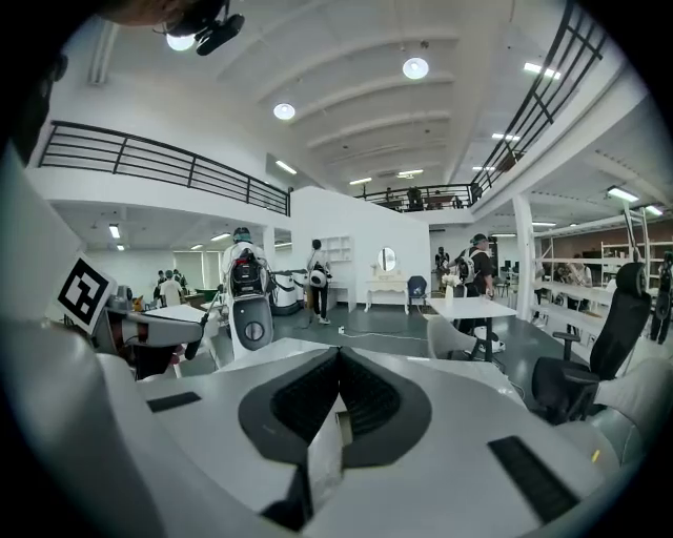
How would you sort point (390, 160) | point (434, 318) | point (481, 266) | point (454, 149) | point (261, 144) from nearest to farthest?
point (434, 318) < point (481, 266) < point (261, 144) < point (454, 149) < point (390, 160)

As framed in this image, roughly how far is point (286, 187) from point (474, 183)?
7143mm

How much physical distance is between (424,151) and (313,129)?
470.0 cm

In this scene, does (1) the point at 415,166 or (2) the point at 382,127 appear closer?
(2) the point at 382,127

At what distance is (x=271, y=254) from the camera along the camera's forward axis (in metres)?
3.970

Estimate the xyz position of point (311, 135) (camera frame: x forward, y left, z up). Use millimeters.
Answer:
(4922, 1049, 5093)

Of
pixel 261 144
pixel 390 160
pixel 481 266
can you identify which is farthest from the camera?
pixel 390 160

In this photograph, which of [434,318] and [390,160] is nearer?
[434,318]

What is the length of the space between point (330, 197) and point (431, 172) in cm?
622.2

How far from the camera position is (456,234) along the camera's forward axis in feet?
15.778

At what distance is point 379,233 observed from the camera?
3.766 metres

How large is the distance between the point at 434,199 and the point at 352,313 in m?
4.629

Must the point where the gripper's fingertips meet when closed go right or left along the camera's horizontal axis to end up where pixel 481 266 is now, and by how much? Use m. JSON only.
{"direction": "right", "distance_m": 1.962}

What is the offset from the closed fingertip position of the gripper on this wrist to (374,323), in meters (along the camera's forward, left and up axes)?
(2.853, -0.703, -1.021)

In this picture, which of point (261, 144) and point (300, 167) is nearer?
point (261, 144)

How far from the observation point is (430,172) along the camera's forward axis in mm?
6654

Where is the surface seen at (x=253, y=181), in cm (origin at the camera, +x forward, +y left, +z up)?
(366.8, 231.8, 237.2)

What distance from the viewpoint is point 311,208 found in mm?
4381

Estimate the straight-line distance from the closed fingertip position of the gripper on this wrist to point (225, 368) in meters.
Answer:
0.828

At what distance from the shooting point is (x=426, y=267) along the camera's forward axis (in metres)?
3.412

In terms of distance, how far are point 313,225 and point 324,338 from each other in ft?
10.178

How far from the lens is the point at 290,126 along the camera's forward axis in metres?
4.416

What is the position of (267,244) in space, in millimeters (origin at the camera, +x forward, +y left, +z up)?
(3875, 1864, 628)

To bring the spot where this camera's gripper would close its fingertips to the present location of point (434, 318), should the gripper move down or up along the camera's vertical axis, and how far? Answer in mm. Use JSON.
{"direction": "down", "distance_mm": 288}

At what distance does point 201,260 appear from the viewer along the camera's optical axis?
6.183 meters

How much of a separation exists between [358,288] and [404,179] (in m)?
6.761

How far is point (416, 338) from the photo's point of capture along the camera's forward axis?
7.223 ft
